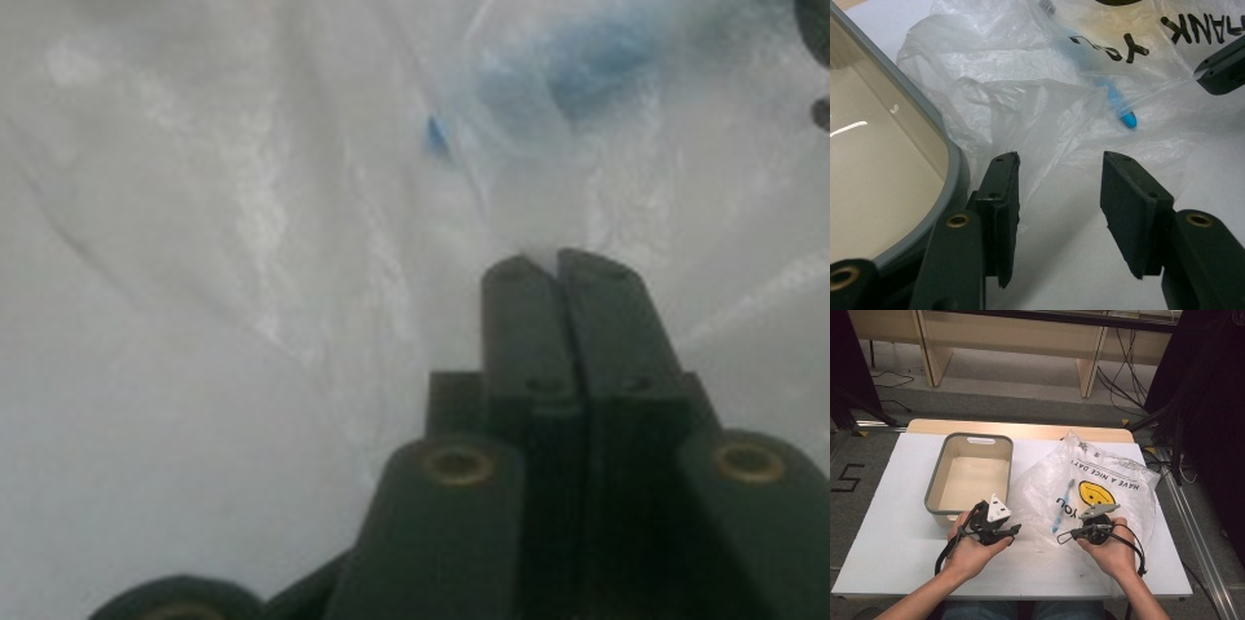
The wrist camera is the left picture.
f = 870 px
> Looking at this photo, what's the depth of the point at (735, 133)?
Roughly 0.156 metres from the viewpoint.
> Looking at this photo, what's the depth of the toothbrush at (631, 41)?
Roughly 0.160 metres from the viewpoint.
> Looking at this photo, what's the depth of the point at (772, 181)?
Roughly 0.153 metres from the viewpoint.
> Looking at this photo, what's the depth of the point at (535, 21)?
Roughly 0.161 metres from the viewpoint.
> Looking at this photo, what's the depth of the point at (579, 222)?
Roughly 0.149 metres from the viewpoint.
> Looking at this photo, what's the depth of the point at (226, 13)?
Roughly 0.168 metres from the viewpoint.
> Which is more close to camera, the point at (218, 149) or the point at (479, 618)?
Closer: the point at (479, 618)
> Using depth, how far is the point at (535, 21) from the toothbrush at (631, 41)?
Just about 0.019 metres.
